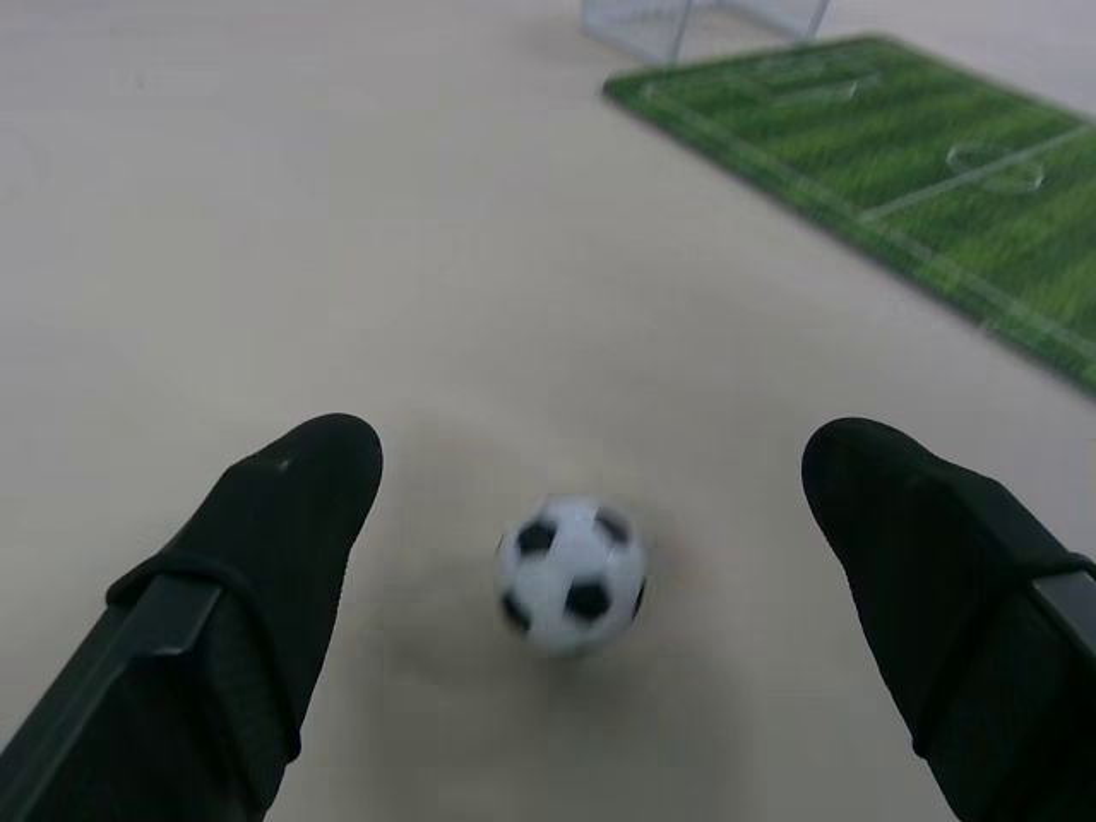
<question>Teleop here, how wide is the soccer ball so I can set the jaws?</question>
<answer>Around 2 centimetres across.</answer>
